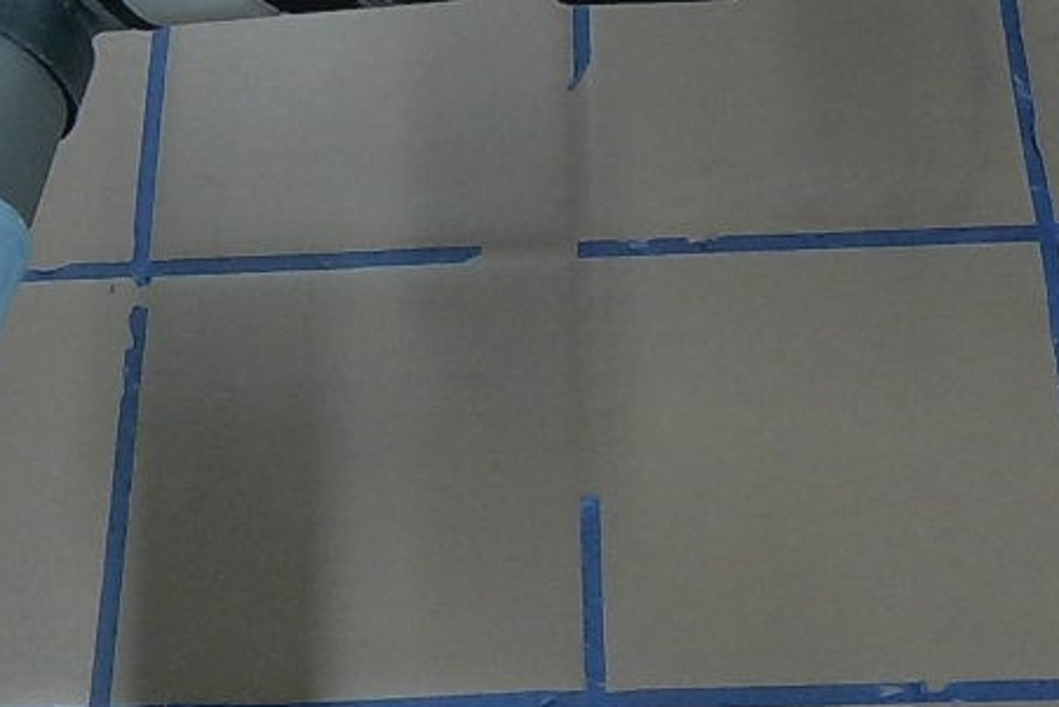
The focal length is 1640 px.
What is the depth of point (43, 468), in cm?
85.2
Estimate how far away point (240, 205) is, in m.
0.908
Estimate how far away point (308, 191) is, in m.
0.906
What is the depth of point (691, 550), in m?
0.813
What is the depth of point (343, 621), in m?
0.806
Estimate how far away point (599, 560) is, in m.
0.810
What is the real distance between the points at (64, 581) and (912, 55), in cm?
53.6
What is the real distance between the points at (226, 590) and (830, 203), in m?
0.377
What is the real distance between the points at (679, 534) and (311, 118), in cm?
31.4
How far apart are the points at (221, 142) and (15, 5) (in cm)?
46.0
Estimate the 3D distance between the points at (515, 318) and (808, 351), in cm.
15.5
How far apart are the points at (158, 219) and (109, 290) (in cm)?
4.7
